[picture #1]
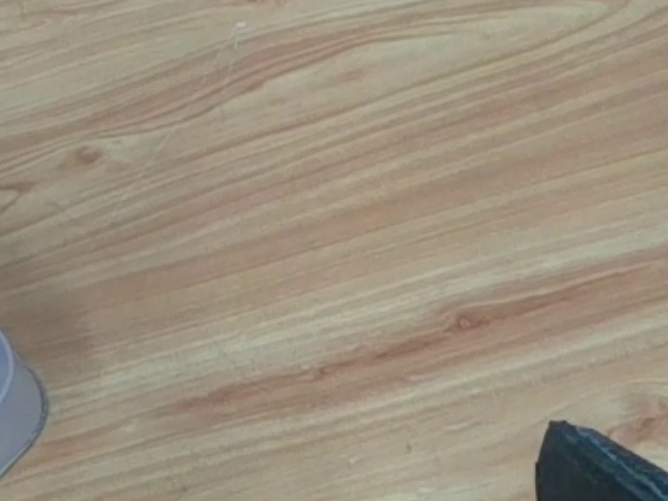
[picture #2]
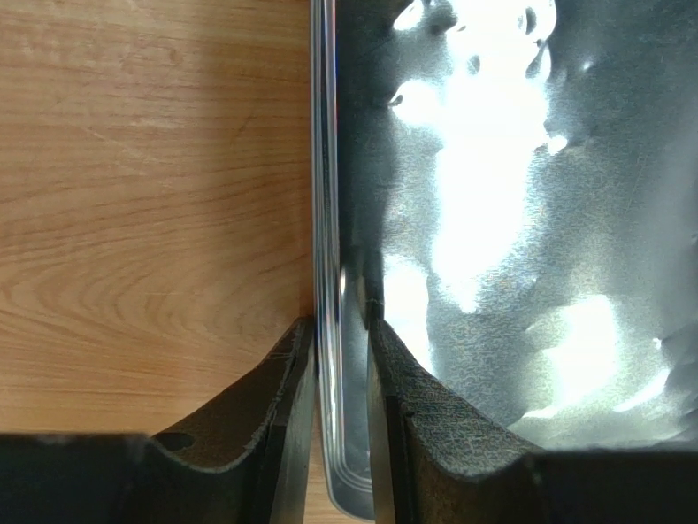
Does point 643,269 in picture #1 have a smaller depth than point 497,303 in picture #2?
No
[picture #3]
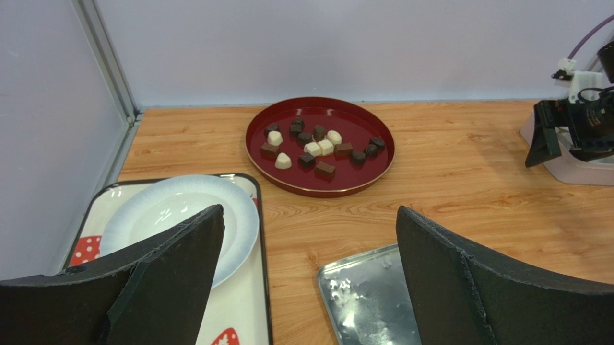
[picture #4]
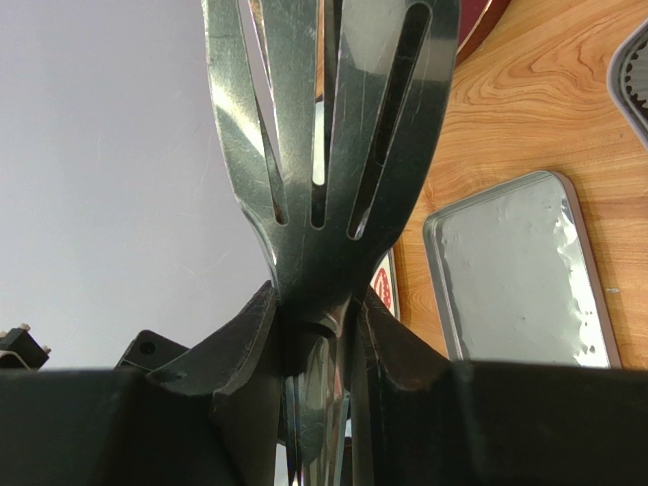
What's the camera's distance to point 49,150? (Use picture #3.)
0.461 m
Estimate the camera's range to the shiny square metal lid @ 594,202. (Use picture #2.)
0.135 m
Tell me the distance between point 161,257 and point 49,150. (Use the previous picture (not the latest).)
0.516 m
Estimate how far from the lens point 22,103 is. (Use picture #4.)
0.652 m
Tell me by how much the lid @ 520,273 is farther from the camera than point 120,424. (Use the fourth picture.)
0.335 m
